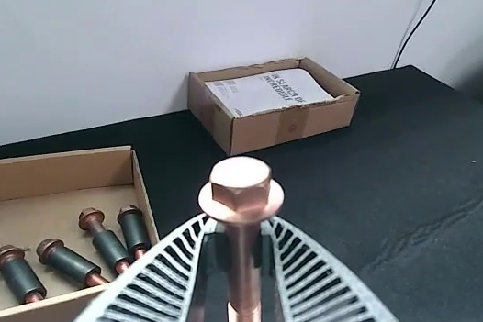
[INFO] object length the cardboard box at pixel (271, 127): 8.8 in
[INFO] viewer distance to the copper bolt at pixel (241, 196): 4.4 in
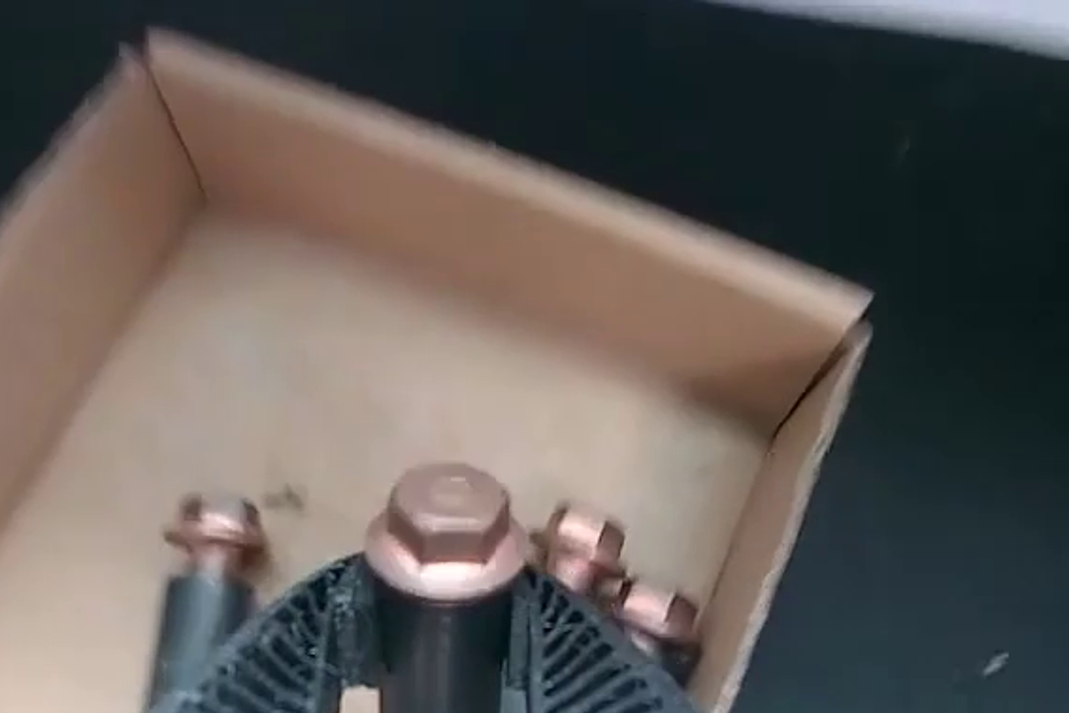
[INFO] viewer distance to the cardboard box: 8.2 in
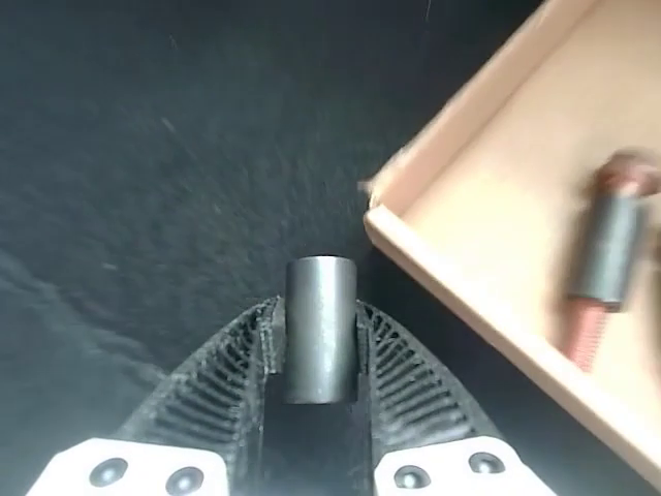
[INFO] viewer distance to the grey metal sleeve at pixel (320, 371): 4.7 in
